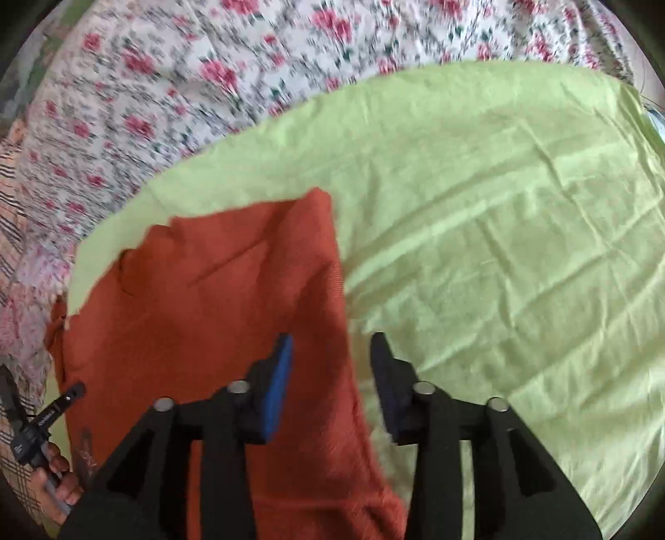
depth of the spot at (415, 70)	8.8 inches
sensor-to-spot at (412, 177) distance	7.1 inches
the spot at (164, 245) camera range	9.1 inches
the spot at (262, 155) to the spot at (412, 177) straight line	6.7 inches
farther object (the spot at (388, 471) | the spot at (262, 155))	the spot at (262, 155)
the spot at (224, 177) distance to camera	10.5 inches
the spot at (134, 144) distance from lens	10.5 inches
